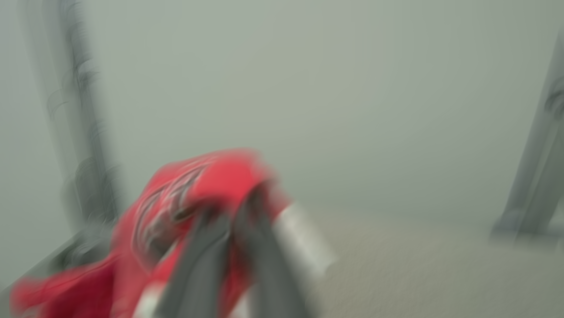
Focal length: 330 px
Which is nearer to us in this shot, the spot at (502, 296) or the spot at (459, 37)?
The spot at (502, 296)
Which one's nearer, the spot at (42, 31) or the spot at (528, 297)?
The spot at (528, 297)
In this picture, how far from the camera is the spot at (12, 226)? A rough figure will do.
62 centimetres
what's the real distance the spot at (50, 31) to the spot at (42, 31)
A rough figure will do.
3 centimetres
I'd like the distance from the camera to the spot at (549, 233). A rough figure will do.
69 centimetres
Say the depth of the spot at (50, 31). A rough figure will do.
68 centimetres
